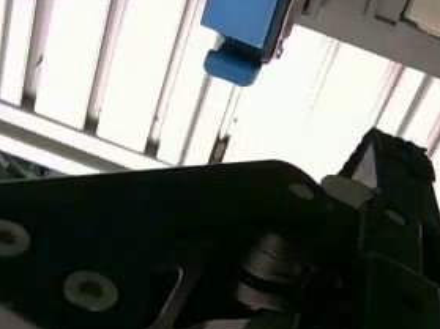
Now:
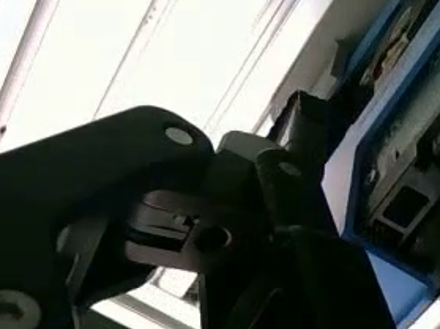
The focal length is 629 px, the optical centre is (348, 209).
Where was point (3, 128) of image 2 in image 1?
[41, 57]
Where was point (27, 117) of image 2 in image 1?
[56, 43]
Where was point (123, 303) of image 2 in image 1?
hidden
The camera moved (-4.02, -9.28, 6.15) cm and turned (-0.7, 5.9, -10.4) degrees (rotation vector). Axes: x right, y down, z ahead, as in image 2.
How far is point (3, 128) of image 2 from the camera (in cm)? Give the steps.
Same point in image 1: (41, 57)
Lens distortion: small
Without the rotation = (41, 57) rotated by (0.7, -5.9, 10.4) degrees = (-9, -22)
Parallax in y = -22 - 128 = -150 px
Pixels from centre = -22 - 209 = -231 px
Depth = (focal length * move down - pixels from centre * move ahead) / parallax = (629 * (-9.28) - (-231) * 6.15) / (-150) = (-5837.12 - (-1420.65)) / (-150) = -4416.47 / (-150) = 29.4 cm
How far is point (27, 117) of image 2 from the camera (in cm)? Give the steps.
Same point in image 1: (56, 43)
Lens distortion: small
Without the rotation = (56, 43) rotated by (0.7, -5.9, 10.4) degrees = (10, -33)
Parallax in y = -33 - 117 = -150 px
Pixels from centre = -33 - 209 = -242 px
Depth = (focal length * move down - pixels from centre * move ahead) / parallax = (629 * (-9.28) - (-242) * 6.15) / (-150) = (-5837.12 - (-1488.3)) / (-150) = -4348.82 / (-150) = 29.0 cm
